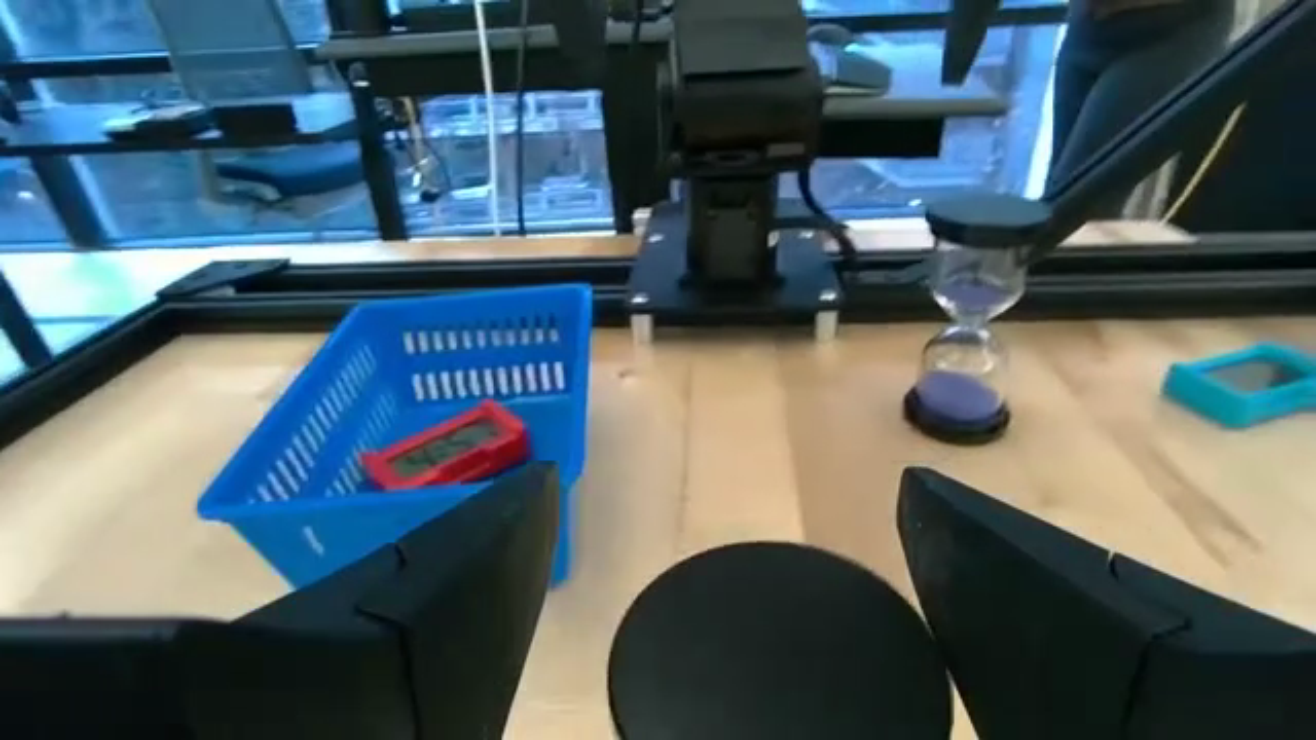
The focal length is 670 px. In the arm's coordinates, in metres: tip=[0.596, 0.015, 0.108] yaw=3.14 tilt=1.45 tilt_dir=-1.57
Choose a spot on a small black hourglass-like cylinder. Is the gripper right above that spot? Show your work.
Small black hourglass-like cylinder: pixel (765, 630)
Going straight down, the gripper lands at: (725, 533)
Error right in the image: about 0.005 m
Error up in the image: about -0.020 m
Image right, in the arm's axes = (cos(yaw), sin(yaw)) = (cos(3.14), sin(3.14)) = (-1.000, 0.002)
Image up, in the arm's axes = (-sin(yaw), cos(yaw)) = (-0.002, -1.000)
Move = error right * image right + error up * image up = 0.005 * (-1.000, 0.002) + (-0.020) * (-0.002, -1.000) = (-0.005, 0.020) m
New position = tip + move = (0.596, 0.015) + (-0.005, 0.020) = (0.591, 0.035) m
Length of the move = sqrt((-0.005)^2 + 0.020^2) = 0.021 m
Lined up (within 0.02 m)? 0.021 >= 0.02, so no
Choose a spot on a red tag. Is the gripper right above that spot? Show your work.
Red tag: pixel (445, 447)
Going straight down, the gripper lands at: (725, 533)
Error right in the image: about -0.107 m
Error up in the image: about 0.151 m
Image right, in the arm's axes = (cos(yaw), sin(yaw)) = (cos(3.14), sin(3.14)) = (-1.000, 0.002)
Image up, in the arm's axes = (-sin(yaw), cos(yaw)) = (-0.002, -1.000)
Move = error right * image right + error up * image up = -0.107 * (-1.000, 0.002) + 0.151 * (-0.002, -1.000) = (0.107, -0.151) m
New position = tip + move = (0.596, 0.015) + (0.107, -0.151) = (0.703, -0.136) m
Length of the move = sqrt(0.107^2 + (-0.151)^2) = 0.185 m
Lined up (within 0.02 m)? 0.185 >= 0.02, so no
